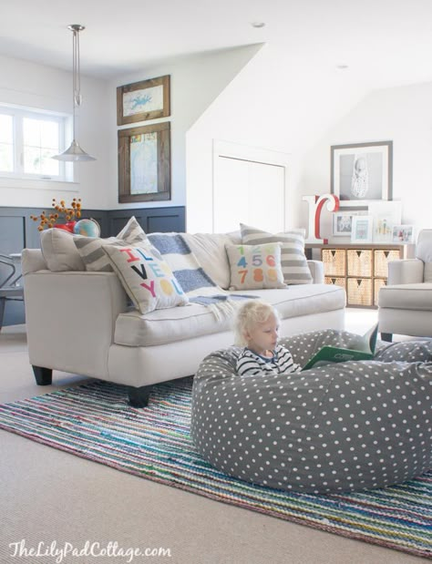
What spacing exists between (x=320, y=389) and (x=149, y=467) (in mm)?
660

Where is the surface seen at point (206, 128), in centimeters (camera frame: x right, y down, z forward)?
(-9, -152, 617)

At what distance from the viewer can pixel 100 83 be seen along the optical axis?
6.62m

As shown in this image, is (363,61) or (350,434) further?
(363,61)

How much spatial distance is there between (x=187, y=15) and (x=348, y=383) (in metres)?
3.79

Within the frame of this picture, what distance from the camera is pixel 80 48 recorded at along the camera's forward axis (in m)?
5.64

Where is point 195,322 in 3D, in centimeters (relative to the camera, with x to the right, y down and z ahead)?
(-10, 20, 312)

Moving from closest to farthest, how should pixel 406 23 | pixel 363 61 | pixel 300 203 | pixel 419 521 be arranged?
pixel 419 521 → pixel 406 23 → pixel 363 61 → pixel 300 203

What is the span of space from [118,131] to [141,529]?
17.9 feet

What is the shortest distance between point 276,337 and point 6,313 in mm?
4049

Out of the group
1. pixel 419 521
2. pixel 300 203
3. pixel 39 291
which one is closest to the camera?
pixel 419 521

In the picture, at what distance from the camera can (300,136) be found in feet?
24.3

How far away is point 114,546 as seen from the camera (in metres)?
1.61

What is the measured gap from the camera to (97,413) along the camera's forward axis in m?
2.81

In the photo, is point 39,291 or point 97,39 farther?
point 97,39

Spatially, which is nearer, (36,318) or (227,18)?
(36,318)

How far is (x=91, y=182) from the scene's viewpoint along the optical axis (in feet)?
21.5

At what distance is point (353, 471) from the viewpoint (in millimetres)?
1861

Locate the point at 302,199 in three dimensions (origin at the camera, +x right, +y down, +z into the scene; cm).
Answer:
(108, -104, 780)

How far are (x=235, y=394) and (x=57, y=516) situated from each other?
0.66 m

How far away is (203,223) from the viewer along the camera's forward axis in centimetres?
626

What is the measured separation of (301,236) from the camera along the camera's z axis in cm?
481

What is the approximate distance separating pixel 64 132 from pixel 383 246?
11.8 feet
